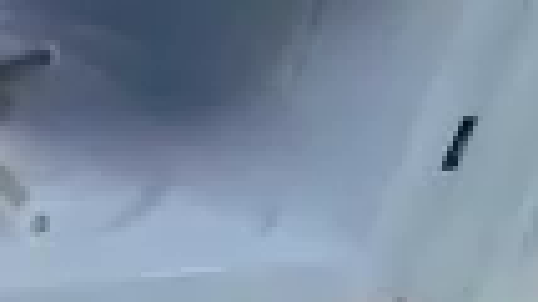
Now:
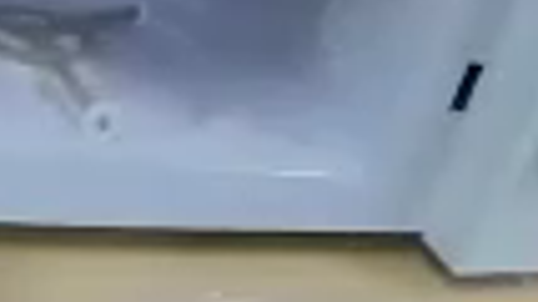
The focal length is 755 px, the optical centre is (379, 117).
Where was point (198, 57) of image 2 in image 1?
[127, 111]
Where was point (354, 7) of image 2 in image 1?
[317, 52]
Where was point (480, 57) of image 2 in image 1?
[474, 109]
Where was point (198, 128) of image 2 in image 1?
[150, 211]
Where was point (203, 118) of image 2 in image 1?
[152, 195]
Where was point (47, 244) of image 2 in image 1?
out of view
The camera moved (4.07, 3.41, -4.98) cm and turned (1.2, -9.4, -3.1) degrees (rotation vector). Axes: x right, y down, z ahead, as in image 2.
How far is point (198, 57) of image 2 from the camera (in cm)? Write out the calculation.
Match in image 1: (127, 111)
Lens distortion: too large to triangulate
Depth ≈ 42.9 cm
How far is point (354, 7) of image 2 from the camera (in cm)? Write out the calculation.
Match in image 1: (317, 52)
Lens distortion: small
Corrected for the turn = (317, 52) rotated by (-1.2, 9.4, 3.1) degrees = (444, 68)
Disparity in x = 444 - 354 = 90 px
Pixels from centre = 444 - 379 = 65 px
Depth = (focal length × move right - pixels from centre × move ahead) / disparity = (755 × 4.07 - 65 × (-4.98)) / 90 = (3072.85 - (-323.7)) / 90 = 3396.55 / 90 = 37.7 cm
